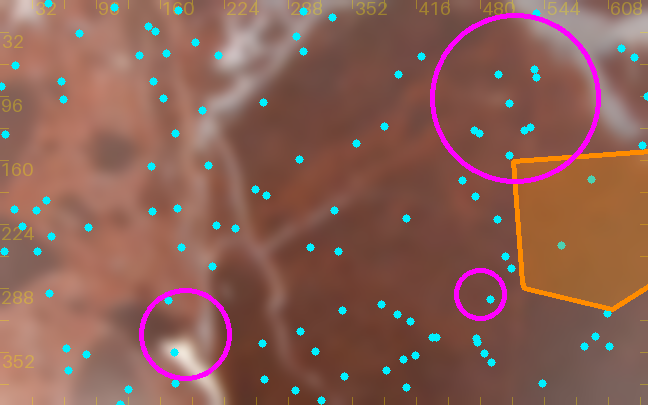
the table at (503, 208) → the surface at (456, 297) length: 1.5 cm.
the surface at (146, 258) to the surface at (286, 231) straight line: 2.4 cm.
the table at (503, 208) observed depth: 9.2 cm.
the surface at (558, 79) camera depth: 8.9 cm.
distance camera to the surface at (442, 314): 9.4 cm.
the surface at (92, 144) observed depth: 8.6 cm.
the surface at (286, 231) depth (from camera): 9.0 cm.
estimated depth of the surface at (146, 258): 9.0 cm.
